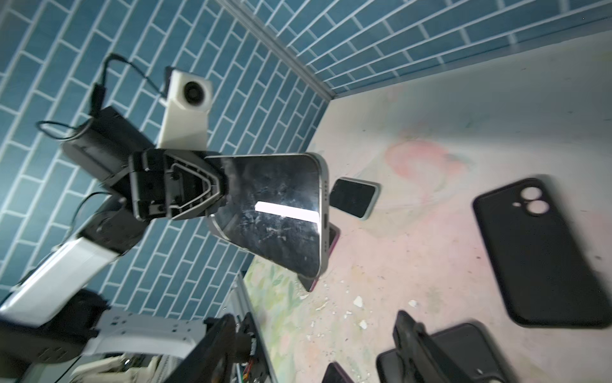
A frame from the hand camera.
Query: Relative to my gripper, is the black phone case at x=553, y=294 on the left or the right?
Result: right
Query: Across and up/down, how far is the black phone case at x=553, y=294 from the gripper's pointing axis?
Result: right by 0.246 m and down by 0.088 m
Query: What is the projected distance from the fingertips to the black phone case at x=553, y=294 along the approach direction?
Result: 0.090 m
